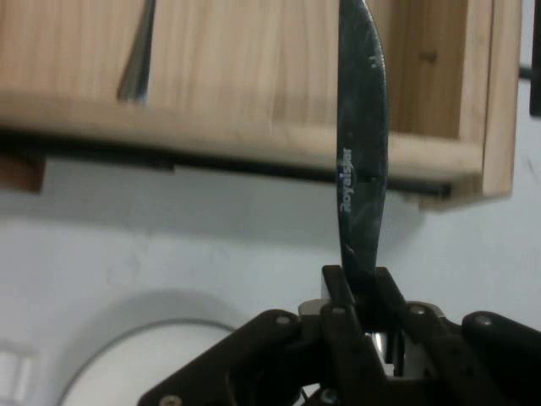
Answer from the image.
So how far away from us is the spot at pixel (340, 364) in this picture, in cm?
10.5 cm

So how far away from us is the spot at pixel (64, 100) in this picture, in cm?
28.1 cm

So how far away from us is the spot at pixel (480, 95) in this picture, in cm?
29.0 cm

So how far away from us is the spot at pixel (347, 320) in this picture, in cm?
12.7 cm

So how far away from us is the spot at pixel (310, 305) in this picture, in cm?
15.2 cm

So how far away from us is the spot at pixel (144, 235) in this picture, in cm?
36.9 cm

